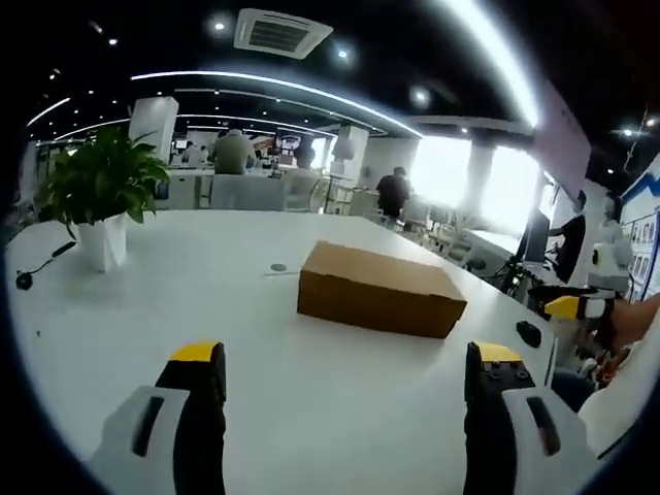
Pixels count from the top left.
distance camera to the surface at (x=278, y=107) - 523 cm
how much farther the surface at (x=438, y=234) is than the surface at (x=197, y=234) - 275 cm
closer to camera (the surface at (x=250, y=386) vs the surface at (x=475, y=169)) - the surface at (x=250, y=386)
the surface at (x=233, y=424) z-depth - 16 cm
